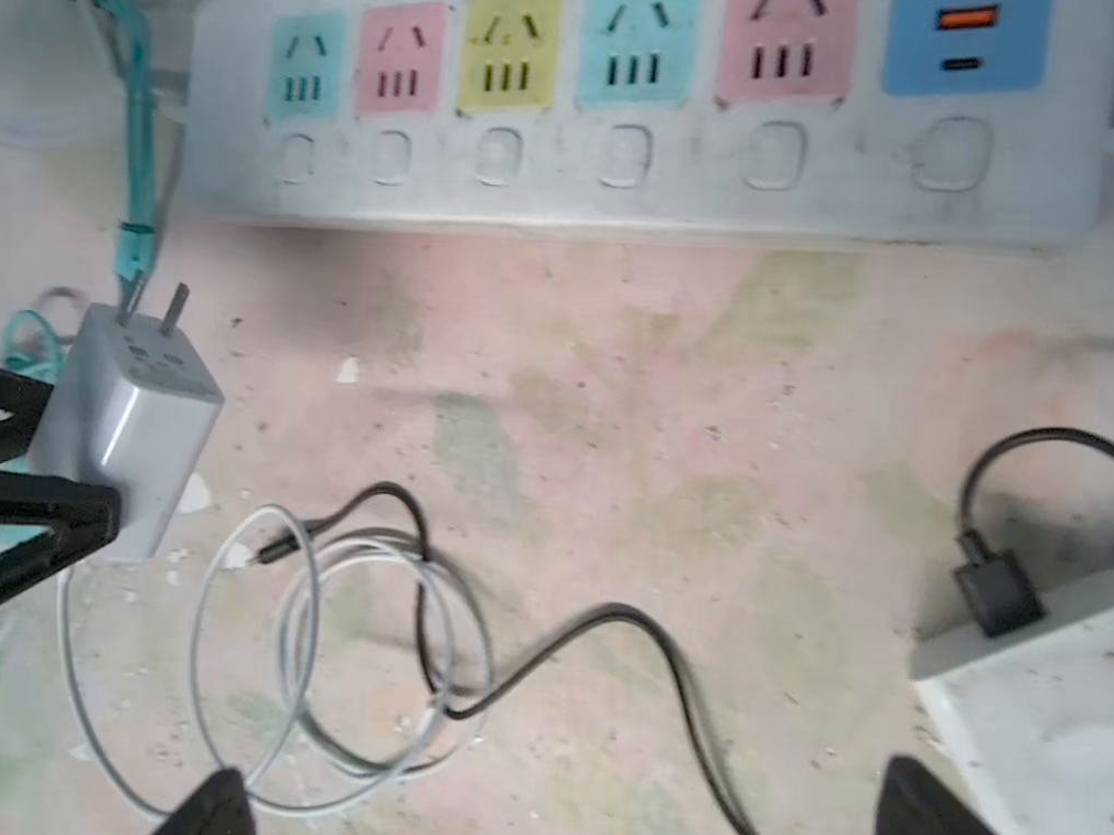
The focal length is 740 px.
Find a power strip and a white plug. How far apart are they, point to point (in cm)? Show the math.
Power strip: pixel (848, 76), depth ≈ 19.0 cm
White plug: pixel (135, 397), depth ≈ 18.5 cm
Gap in the image plane ≈ 19.5 cm
Depth gap = 19.0 − 18.5 = 0.5 cm
Total distance = √(gap in the image plane² + depth gap²) = √(19.5² + 0.5²) = 19.5 cm
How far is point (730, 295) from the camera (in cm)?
23.2
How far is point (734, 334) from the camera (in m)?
0.231
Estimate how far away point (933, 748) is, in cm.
20.6
